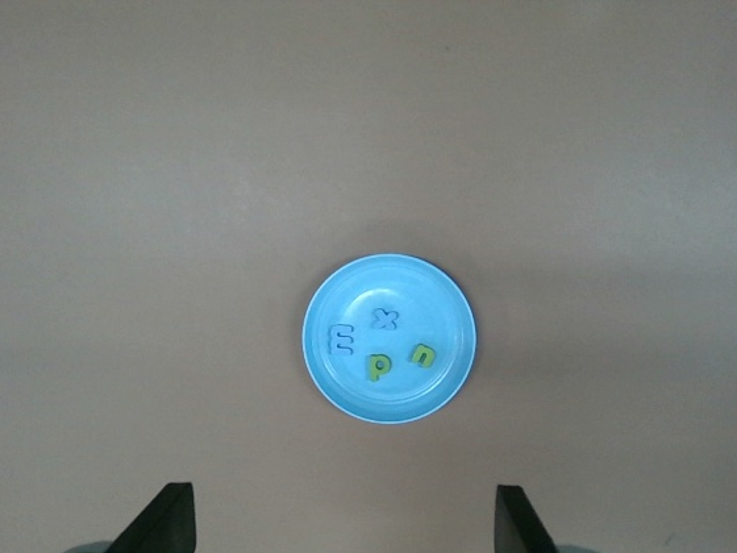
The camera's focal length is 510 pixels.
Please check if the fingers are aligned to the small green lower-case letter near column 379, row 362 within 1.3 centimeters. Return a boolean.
false
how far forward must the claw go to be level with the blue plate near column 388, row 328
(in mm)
Approximately 446 millimeters.
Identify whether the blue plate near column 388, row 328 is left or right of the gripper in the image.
right
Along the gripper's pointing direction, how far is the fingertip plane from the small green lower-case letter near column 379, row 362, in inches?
Around 17.6 inches to go.
